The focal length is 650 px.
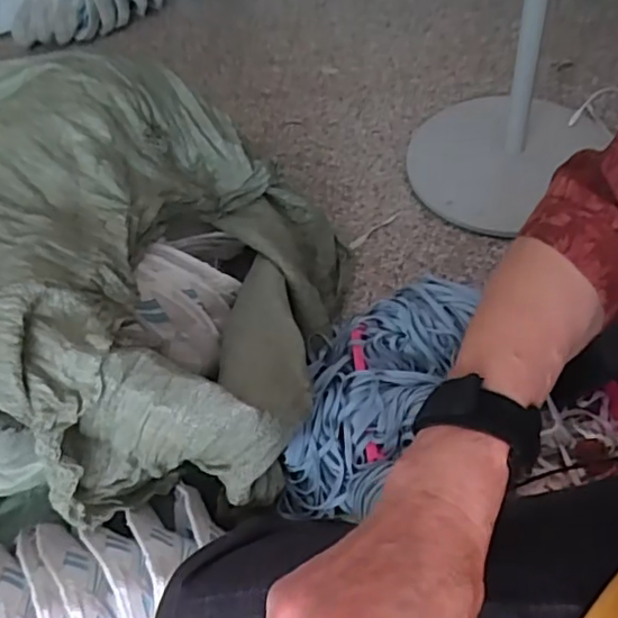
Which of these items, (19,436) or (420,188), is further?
(420,188)

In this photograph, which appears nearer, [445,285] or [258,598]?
[258,598]

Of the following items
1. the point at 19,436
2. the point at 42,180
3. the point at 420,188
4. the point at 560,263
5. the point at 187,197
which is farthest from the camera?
the point at 420,188

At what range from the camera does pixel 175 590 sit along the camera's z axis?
0.372 metres

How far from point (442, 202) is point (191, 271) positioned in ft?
1.949

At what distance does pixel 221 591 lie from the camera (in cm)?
35.7

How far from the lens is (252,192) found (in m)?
1.080

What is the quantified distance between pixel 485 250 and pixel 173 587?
37.53 inches

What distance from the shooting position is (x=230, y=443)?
668 mm

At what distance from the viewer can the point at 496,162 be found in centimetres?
135.7

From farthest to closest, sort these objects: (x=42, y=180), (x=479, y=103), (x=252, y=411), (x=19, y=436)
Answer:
1. (x=479, y=103)
2. (x=42, y=180)
3. (x=19, y=436)
4. (x=252, y=411)

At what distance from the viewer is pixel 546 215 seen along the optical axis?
363mm

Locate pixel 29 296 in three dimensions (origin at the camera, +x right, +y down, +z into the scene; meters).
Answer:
(-0.288, -0.014, 0.678)

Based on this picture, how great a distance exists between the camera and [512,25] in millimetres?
2151

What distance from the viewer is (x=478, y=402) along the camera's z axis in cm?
30.9

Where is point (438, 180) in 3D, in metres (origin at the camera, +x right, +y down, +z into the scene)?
(0.260, -0.257, 1.282)

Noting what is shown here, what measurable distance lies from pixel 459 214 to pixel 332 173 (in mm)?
288

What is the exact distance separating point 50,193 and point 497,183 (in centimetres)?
87.1

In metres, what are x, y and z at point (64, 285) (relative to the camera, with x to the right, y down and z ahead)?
(-0.265, -0.025, 0.711)

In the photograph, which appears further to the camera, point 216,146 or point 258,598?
point 216,146

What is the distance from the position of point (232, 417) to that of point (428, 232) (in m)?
0.711

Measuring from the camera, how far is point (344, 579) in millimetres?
258

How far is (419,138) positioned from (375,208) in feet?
0.772
